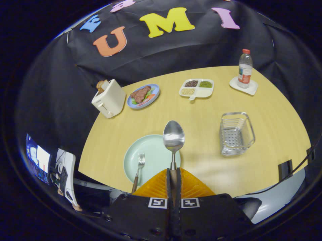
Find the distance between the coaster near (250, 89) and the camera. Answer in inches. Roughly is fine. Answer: 14
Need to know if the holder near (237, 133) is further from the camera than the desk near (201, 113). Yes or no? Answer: No
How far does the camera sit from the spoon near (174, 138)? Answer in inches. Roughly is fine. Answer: 6
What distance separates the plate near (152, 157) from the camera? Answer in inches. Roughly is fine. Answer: 13
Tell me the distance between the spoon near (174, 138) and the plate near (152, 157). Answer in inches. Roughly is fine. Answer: 8
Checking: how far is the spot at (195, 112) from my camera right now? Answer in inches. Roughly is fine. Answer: 16
